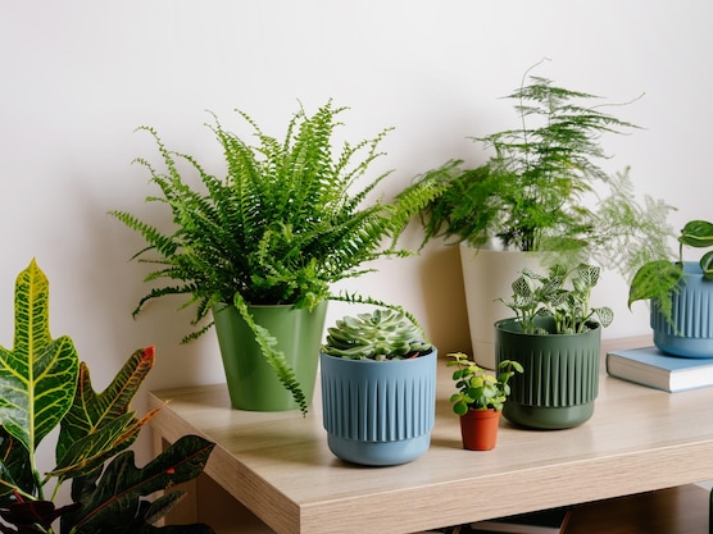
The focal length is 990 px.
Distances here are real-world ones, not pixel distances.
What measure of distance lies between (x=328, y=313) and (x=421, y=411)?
47 centimetres

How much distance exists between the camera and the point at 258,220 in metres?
1.24

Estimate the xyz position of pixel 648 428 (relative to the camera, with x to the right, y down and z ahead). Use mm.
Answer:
(349, 193, 1179)

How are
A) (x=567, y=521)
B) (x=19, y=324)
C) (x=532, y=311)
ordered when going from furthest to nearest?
(x=567, y=521), (x=532, y=311), (x=19, y=324)

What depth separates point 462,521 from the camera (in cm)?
101

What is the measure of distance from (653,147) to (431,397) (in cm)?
87

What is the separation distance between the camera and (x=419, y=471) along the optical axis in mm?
1028

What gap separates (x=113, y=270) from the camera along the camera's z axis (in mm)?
1356

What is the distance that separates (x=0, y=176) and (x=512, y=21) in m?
0.82

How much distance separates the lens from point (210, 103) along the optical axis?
4.55 ft

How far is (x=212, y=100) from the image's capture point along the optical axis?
1388 mm

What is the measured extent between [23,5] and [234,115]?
308mm

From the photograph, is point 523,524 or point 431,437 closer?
point 431,437

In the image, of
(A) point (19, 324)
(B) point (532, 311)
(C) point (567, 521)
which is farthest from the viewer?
(C) point (567, 521)

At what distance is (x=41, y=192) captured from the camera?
1310 mm

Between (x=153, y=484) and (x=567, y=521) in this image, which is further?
(x=567, y=521)

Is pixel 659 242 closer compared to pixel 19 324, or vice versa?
pixel 19 324

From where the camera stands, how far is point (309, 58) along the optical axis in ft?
4.74

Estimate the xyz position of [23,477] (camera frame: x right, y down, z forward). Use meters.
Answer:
(-0.35, 0.22, 1.06)

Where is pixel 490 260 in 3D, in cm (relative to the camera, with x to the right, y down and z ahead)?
(20, -1, 144)

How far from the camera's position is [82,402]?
3.47 ft

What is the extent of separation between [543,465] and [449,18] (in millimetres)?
778

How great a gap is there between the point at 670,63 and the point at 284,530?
3.81 ft
